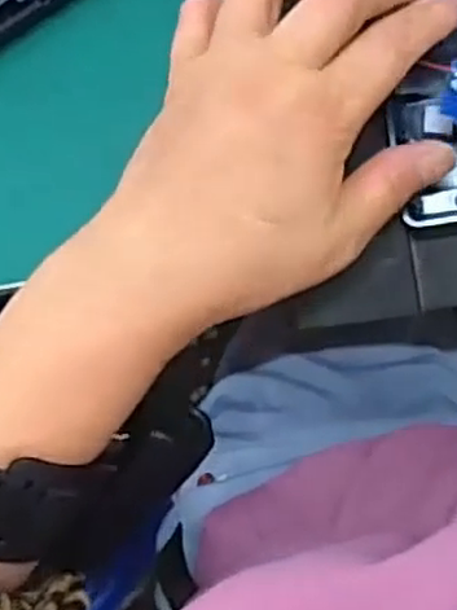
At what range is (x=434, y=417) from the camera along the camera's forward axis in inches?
21.93

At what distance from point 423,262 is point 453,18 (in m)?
0.089

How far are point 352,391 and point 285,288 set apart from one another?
27.5cm

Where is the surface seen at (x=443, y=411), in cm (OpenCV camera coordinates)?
(14.0, 6.8, 56.0)

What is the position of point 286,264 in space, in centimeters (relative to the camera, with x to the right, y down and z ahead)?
(1.9, -1.3, 27.0)

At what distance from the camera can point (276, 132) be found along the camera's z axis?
0.856 feet

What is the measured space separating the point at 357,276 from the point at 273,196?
0.061 meters

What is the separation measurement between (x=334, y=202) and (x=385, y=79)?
0.145 feet

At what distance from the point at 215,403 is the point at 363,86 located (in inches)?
14.27

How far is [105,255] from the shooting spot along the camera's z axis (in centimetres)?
26.4

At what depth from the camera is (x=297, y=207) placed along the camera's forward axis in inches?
10.49

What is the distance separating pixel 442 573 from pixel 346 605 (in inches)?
1.24

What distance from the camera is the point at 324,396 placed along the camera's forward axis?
1.758 ft

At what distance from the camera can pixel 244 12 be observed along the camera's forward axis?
0.910 ft

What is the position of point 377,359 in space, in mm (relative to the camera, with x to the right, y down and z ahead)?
(97, 34, 557)

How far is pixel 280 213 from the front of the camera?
0.265 metres

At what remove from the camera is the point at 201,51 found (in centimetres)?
29.0

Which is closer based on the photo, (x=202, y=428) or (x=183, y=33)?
(x=183, y=33)

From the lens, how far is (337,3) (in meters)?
0.268
